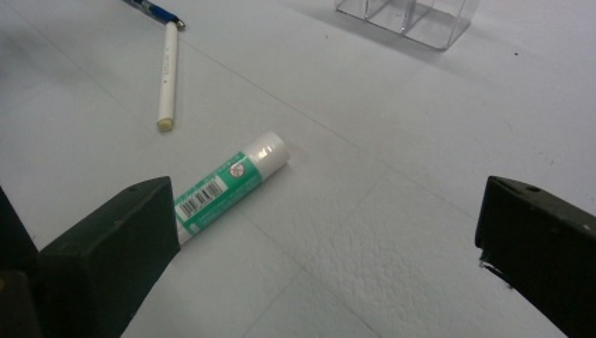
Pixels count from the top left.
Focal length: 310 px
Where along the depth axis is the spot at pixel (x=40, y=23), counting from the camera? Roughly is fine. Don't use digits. Thirty-seven centimetres
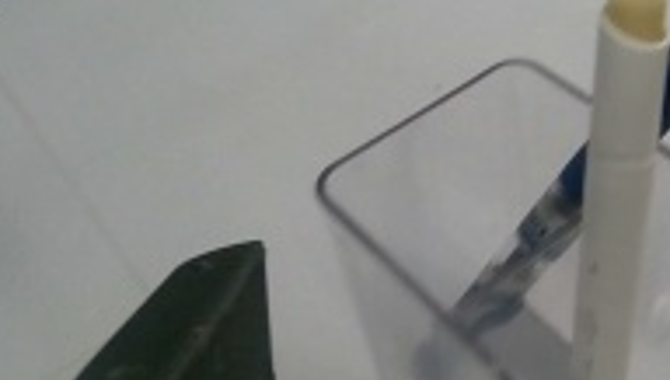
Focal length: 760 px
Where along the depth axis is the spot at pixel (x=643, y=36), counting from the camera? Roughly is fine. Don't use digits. Thirteen centimetres
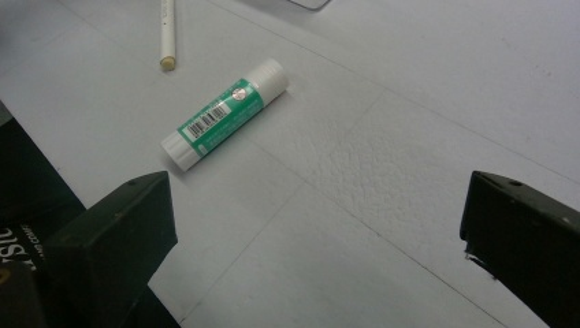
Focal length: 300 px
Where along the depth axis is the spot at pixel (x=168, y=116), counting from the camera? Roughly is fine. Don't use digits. Twenty-three centimetres
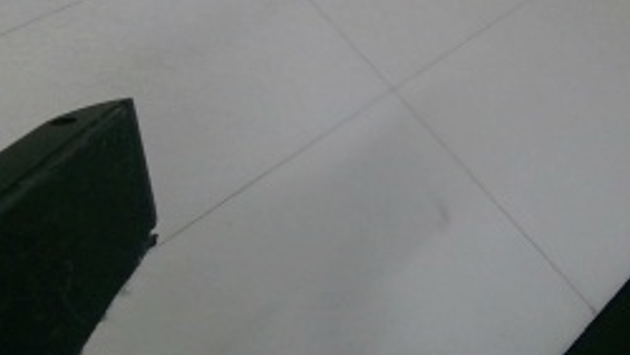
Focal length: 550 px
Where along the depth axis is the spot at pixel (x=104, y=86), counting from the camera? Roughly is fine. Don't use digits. Nineteen centimetres
